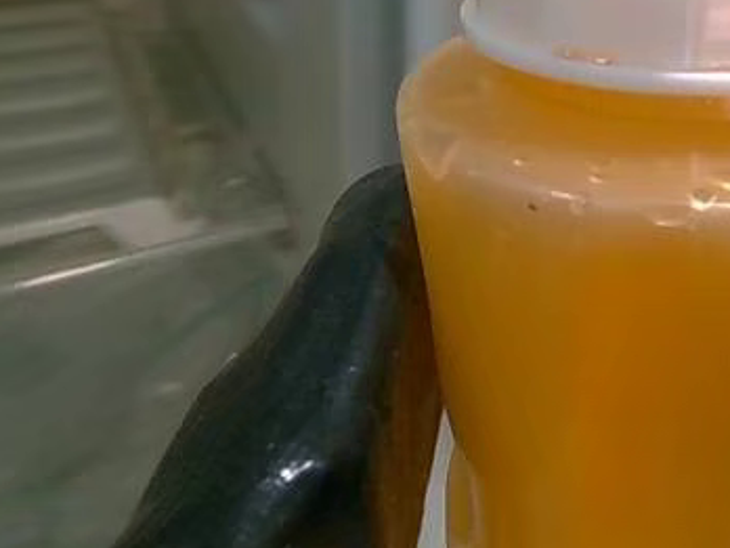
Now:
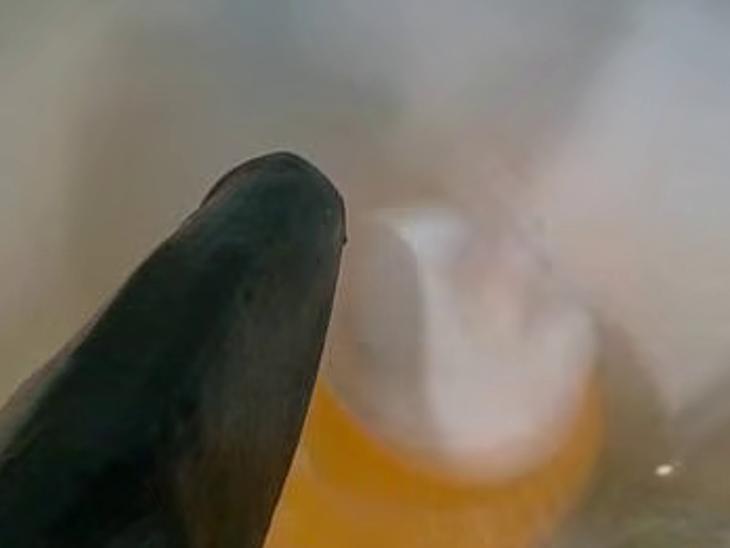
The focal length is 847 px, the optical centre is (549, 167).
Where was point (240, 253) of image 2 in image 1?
on the gripper
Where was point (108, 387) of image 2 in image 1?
on the gripper
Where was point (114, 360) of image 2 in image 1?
on the gripper
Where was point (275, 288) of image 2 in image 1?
on the gripper
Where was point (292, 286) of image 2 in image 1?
on the gripper
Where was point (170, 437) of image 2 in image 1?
on the gripper
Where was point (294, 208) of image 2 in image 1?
on the gripper
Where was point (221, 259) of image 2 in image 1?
on the gripper
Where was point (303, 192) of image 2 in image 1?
on the gripper
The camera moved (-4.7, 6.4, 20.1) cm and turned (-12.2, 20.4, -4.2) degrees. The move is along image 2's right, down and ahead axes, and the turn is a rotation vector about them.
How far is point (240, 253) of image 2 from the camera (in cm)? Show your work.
In image 1: it moves with the camera, so can't triangulate
Depth ≈ 7.2 cm
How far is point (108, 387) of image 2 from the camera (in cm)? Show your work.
In image 1: it moves with the camera, so can't triangulate
Depth ≈ 6.0 cm
